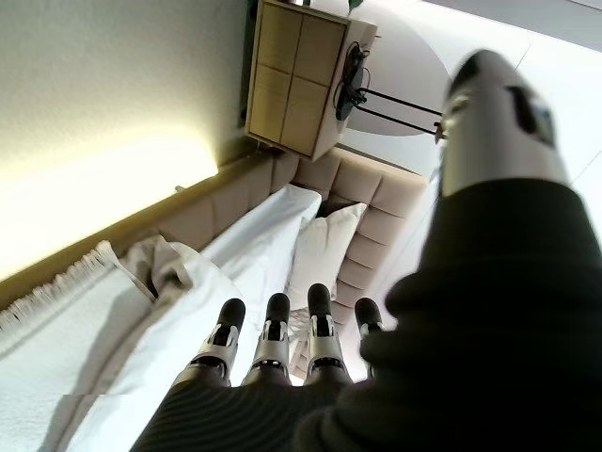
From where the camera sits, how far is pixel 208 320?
0.633 m

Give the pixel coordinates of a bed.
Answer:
(132,319)

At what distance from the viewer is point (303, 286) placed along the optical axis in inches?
57.93
